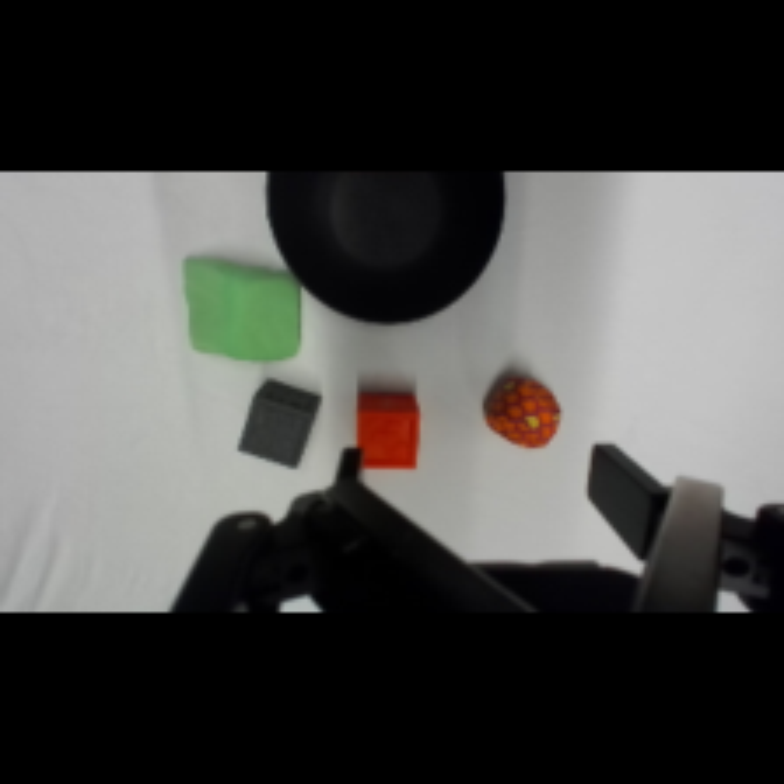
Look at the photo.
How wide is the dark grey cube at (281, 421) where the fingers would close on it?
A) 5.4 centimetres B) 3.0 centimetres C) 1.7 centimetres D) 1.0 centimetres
A
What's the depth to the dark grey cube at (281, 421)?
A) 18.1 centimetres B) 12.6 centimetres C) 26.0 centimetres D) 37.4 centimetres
D
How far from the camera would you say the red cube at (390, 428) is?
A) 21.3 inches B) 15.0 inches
B
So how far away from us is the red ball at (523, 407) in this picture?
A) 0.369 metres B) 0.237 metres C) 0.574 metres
A
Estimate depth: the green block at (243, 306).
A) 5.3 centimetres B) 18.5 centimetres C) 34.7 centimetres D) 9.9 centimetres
C
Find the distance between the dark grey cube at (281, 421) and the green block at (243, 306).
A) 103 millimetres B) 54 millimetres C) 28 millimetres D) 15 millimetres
A
